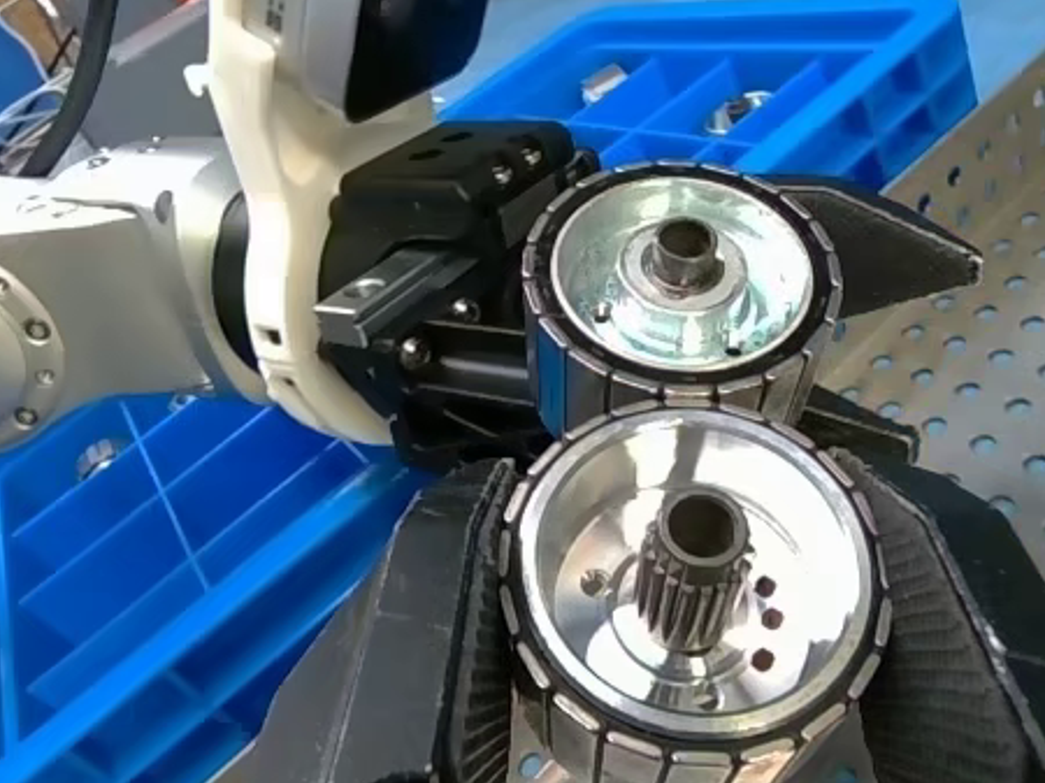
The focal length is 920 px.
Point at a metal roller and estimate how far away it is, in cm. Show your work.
Pixel: (681, 282)
Endpoints: (526, 302), (839, 286)
Size in the image = √((839 − 526)² + (302 − 286)²) = 313 px
True size ≈ 3.9 cm
Distance = focal length × true size ÷ size in the image = 920 × 3.9 ÷ 313 = 11.5 cm
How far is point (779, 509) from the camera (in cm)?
8.9
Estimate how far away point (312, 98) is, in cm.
14.9
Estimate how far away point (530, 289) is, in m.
0.12
